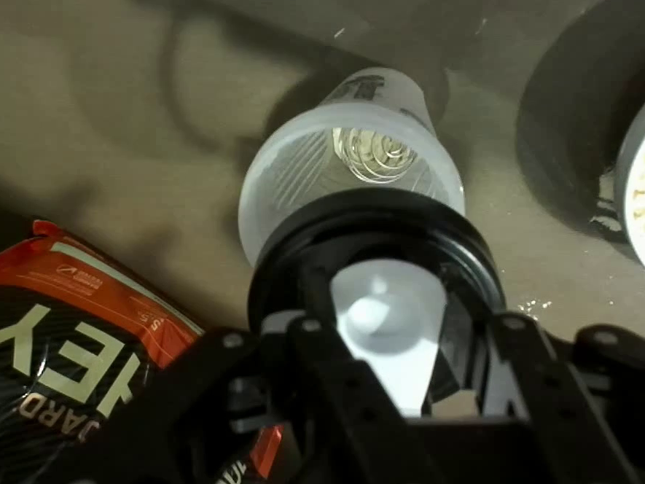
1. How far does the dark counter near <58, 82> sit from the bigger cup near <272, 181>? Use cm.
Just about 27.6 cm.
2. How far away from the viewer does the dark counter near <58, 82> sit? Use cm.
I'd estimate 40.5 cm.
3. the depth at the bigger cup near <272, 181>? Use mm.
It's 225 mm away.
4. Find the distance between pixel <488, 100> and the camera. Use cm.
About 36.3 cm.
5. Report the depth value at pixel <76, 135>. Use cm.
It's roughly 42.3 cm from the lens.
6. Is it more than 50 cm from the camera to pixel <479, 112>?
nope
